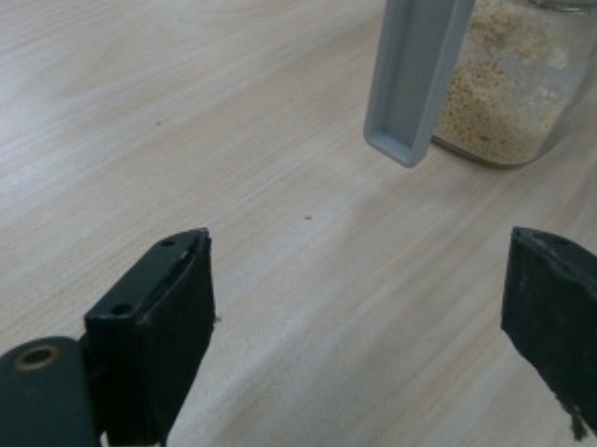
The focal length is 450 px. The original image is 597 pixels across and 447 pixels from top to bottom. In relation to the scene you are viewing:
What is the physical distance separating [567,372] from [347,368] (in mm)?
66

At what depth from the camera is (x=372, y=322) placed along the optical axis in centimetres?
13.7

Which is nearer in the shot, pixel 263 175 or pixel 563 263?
pixel 563 263

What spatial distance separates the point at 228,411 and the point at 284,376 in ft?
0.058

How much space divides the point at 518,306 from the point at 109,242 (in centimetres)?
13.0

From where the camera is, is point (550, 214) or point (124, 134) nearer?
point (550, 214)

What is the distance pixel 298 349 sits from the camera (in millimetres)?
133

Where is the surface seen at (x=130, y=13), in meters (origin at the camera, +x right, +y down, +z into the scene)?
(-0.091, -0.114, 0.246)

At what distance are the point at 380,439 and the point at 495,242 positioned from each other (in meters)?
0.078

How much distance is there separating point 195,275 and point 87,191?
10.6 centimetres

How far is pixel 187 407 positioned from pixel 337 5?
22.0 centimetres

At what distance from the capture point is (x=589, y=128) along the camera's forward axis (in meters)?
0.186

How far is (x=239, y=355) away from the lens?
0.132 m

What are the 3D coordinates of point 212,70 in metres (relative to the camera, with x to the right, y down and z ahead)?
(-0.041, -0.073, 0.214)

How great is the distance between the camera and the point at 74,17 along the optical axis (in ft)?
0.798

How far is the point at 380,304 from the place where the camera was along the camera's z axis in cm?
14.1

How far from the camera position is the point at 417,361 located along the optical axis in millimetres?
129

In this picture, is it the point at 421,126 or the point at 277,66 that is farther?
the point at 277,66

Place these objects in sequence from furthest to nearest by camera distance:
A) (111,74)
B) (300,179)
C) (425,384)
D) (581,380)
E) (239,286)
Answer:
(111,74) > (300,179) > (239,286) > (425,384) > (581,380)

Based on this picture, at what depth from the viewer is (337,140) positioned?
185 millimetres

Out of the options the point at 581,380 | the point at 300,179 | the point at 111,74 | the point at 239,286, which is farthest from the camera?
the point at 111,74

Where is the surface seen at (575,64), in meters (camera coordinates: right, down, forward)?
(0.086, -0.050, 0.133)

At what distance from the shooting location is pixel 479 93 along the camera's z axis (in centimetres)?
15.0
